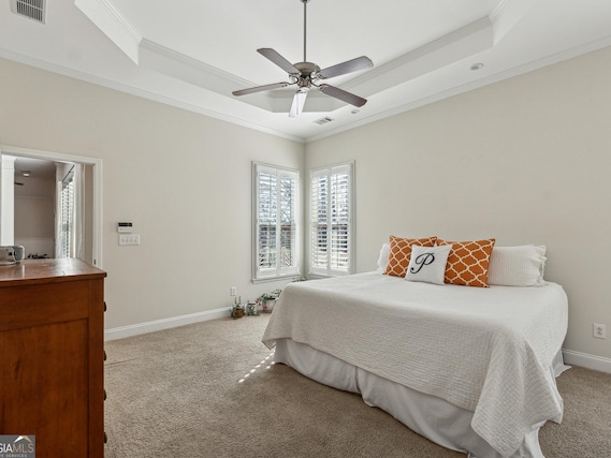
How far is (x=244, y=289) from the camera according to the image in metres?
4.67

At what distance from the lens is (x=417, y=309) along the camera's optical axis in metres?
1.99

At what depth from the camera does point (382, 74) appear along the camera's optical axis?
352cm

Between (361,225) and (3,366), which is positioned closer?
(3,366)

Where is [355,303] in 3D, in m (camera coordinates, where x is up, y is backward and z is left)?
(-0.53, -2.29, -0.36)

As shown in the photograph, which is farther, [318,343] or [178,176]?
[178,176]

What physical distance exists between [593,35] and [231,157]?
13.1ft

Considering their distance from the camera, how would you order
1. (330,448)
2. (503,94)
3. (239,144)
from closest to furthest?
(330,448) < (503,94) < (239,144)

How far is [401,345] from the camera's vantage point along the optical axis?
6.37 feet

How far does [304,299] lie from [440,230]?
2.05 metres

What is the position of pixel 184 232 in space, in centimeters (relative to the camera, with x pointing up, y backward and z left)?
(-4, -406, 153)

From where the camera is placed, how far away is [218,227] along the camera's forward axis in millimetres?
4398

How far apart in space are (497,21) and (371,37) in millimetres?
1051

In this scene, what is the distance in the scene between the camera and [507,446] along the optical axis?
142 cm

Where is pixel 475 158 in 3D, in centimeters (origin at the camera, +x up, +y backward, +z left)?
(78, -348, -187)

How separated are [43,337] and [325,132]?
4546 millimetres

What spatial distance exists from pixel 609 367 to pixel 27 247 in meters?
10.2

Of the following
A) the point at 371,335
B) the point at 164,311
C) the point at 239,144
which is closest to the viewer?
the point at 371,335

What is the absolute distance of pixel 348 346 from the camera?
223 centimetres

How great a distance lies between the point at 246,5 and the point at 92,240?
2706 millimetres

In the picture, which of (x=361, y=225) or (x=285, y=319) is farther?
(x=361, y=225)

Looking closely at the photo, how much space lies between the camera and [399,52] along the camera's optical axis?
10.5 feet

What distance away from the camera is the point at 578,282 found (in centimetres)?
279
